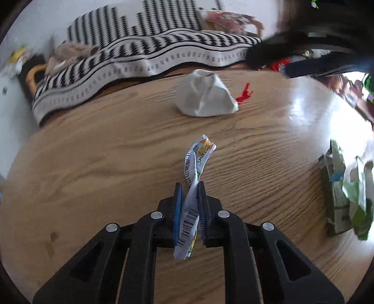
<question>distance from camera to the rounded wooden table located at column 93, row 169 in centimeters? Use a full sentence.</question>
<answer>Looking through the camera, the rounded wooden table located at column 93, row 169 is about 15.1 centimetres away.</answer>
<question>distance from camera to pixel column 203, row 270 in centimeters? Use a full sentence.</question>
<answer>Looking through the camera, pixel column 203, row 270 is about 8.6 centimetres away.</answer>
<question>distance from camera to the twisted wrapper located at column 196, row 174 in centimeters? Use a full sentence.</question>
<answer>Looking through the camera, the twisted wrapper located at column 196, row 174 is about 12.0 centimetres away.</answer>
<question>distance from camera to pixel column 133, row 48 in centimeters? Use a full sentence.</question>
<answer>Looking through the camera, pixel column 133, row 48 is about 57.4 centimetres away.</answer>
